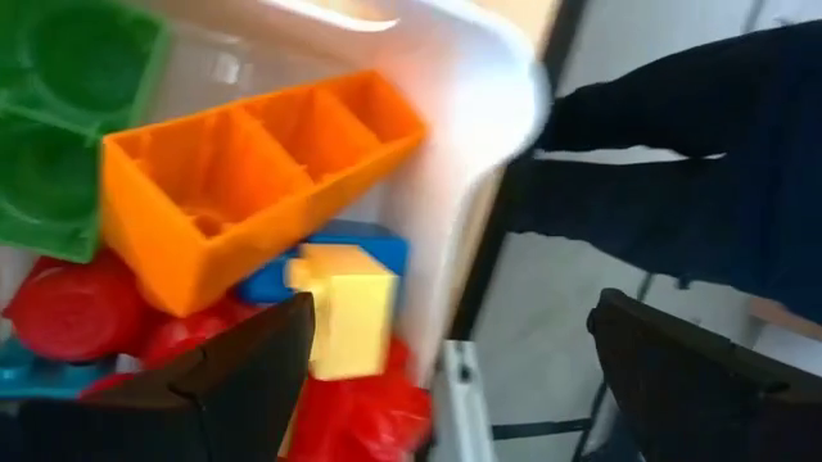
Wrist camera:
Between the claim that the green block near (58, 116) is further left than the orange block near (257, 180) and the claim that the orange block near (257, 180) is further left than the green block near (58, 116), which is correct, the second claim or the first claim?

the first claim

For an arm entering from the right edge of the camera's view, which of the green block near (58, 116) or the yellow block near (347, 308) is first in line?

the yellow block

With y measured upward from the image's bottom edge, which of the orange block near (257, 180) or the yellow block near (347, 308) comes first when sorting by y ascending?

the yellow block

